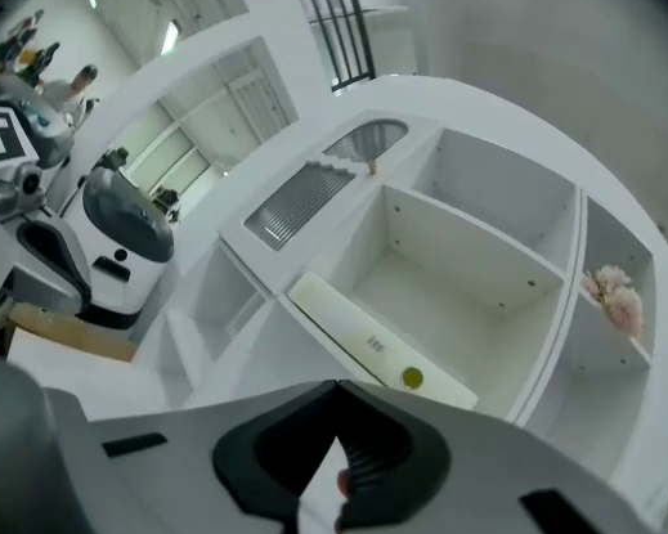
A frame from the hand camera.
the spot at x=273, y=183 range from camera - 0.49 meters
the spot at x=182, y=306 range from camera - 0.45 meters
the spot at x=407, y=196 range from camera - 0.36 meters
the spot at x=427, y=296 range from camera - 0.46 meters
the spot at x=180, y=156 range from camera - 3.90 meters
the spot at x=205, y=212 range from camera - 1.07 meters
